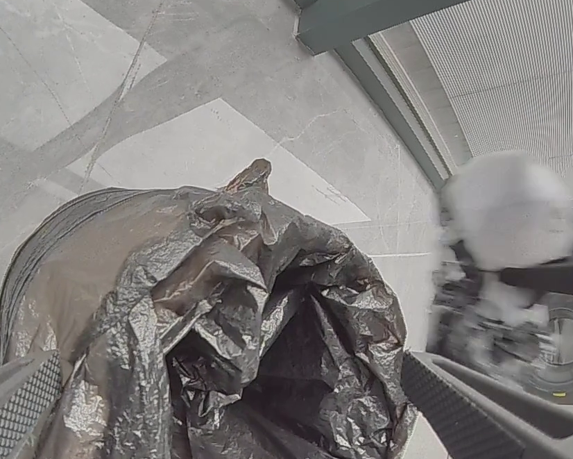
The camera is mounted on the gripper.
Give the depth of the spot at (330, 201) relative to the camera.
a: 66.5 cm
b: 109.9 cm
c: 40.3 cm
d: 24.4 cm
a: 66.5 cm
Give the depth of the spot at (38, 39) relative to the camera.
a: 15.7 cm
b: 25.4 cm
b: 25.4 cm
Give the depth of the spot at (426, 112) relative to the camera.
a: 101.1 cm
b: 59.2 cm
c: 34.7 cm
d: 172.6 cm
a: 101.1 cm
Give the depth of the spot at (134, 105) relative to the camera.
a: 34.4 cm
b: 61.3 cm
a: 34.4 cm
